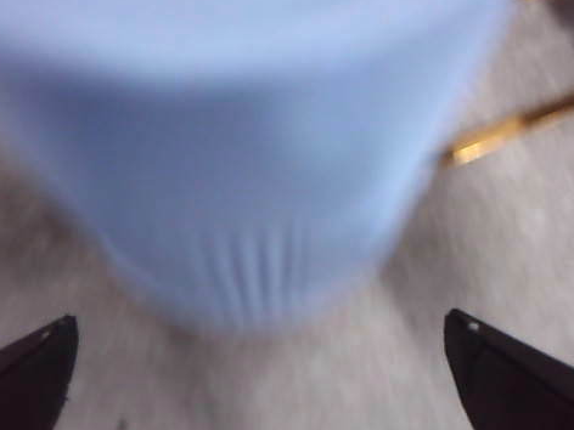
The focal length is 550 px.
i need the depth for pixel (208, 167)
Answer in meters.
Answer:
Estimated at 0.12 m.
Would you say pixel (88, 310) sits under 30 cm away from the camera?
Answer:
yes
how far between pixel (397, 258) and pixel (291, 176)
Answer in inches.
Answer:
Around 3 in.
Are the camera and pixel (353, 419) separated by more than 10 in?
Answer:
no
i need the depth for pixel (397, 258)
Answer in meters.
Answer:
Looks like 0.19 m.
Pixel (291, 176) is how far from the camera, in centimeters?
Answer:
Depth: 13 cm.
